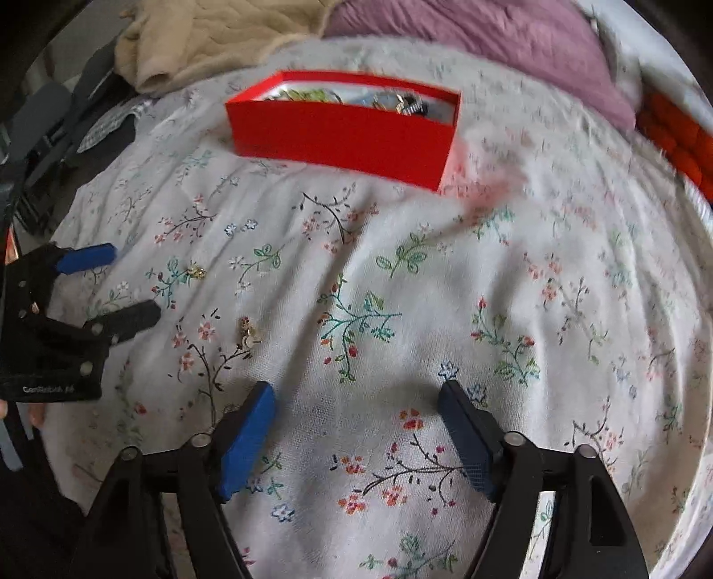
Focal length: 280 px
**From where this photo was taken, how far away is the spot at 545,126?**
Close to 23.8 cm.

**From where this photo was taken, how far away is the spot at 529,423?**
Close to 10.4 cm.

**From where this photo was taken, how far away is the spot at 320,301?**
Close to 14.0 cm.

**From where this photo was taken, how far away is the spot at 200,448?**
Close to 6.6 cm.

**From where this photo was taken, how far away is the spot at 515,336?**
Close to 12.7 cm.

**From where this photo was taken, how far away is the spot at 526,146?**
Close to 21.0 cm.

